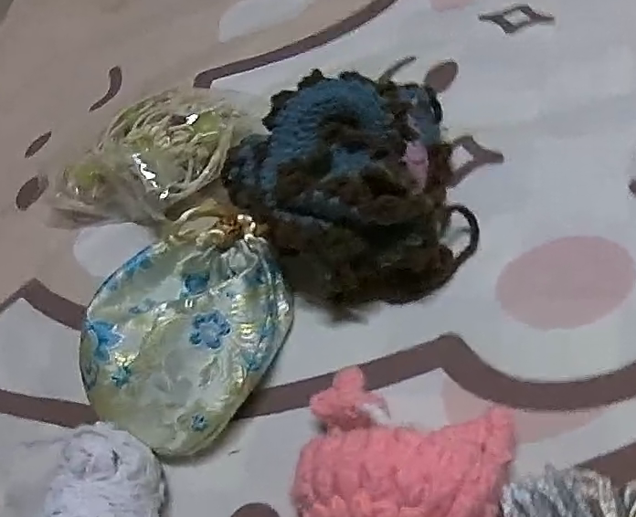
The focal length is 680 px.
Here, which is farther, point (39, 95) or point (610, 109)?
point (39, 95)

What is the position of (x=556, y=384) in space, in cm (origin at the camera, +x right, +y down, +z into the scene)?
(7.7, 3.9, 20.7)

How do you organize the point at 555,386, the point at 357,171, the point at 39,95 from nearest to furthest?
the point at 555,386, the point at 357,171, the point at 39,95

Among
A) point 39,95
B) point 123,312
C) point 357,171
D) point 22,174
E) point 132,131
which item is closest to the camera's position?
point 357,171

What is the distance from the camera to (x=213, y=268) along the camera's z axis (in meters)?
0.251

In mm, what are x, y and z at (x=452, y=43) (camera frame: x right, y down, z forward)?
(63, -110, 325)

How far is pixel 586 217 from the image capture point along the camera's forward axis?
0.242m

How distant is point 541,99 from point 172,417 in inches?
7.94

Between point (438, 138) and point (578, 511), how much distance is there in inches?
6.66

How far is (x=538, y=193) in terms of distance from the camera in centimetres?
25.5

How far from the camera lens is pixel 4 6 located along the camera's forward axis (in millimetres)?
614

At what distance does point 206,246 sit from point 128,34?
263 mm

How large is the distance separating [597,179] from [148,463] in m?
0.197

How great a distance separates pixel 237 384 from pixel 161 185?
0.361ft

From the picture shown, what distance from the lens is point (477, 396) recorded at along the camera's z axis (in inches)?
8.39

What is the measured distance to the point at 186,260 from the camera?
260mm

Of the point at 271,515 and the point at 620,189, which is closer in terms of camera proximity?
the point at 271,515

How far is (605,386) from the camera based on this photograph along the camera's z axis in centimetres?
20.1

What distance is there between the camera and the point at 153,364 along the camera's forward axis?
0.237 meters

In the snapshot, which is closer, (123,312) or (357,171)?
(357,171)

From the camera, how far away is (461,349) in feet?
0.742

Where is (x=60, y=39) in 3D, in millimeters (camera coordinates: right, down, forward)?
(-194, -171, 469)

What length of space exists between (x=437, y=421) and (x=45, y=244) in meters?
0.238
